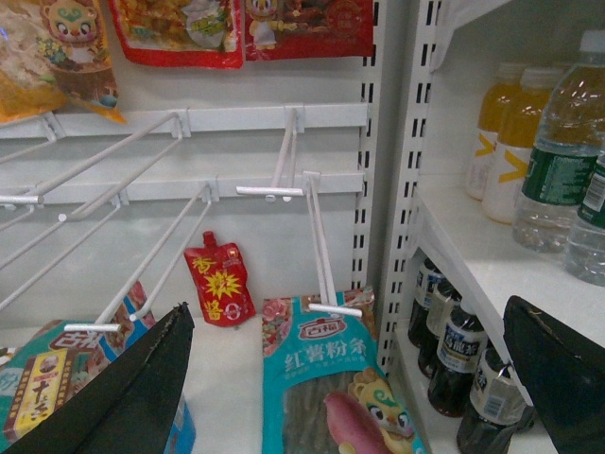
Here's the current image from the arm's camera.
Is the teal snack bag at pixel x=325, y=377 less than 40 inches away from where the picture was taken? yes
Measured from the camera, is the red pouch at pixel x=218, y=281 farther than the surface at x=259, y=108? yes
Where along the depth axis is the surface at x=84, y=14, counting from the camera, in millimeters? 409 millimeters
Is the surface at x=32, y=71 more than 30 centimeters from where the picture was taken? yes
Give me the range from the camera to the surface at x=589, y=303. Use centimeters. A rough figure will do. 35 centimeters
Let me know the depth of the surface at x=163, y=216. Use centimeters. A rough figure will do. 59 centimeters
